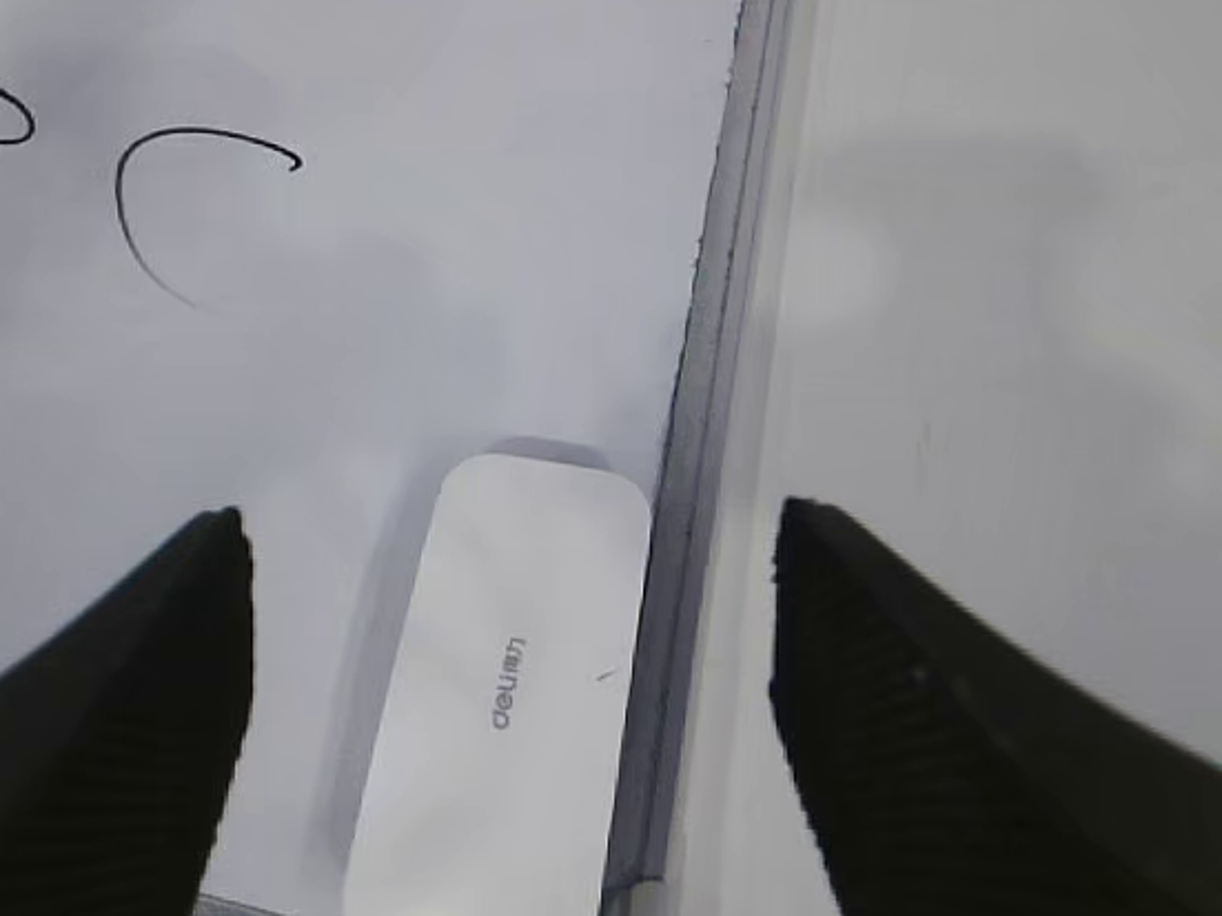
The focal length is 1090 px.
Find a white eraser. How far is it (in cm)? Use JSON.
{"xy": [491, 792], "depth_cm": 26.5}
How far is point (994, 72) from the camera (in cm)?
42.0
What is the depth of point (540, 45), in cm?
43.0
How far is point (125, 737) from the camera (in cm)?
8.5
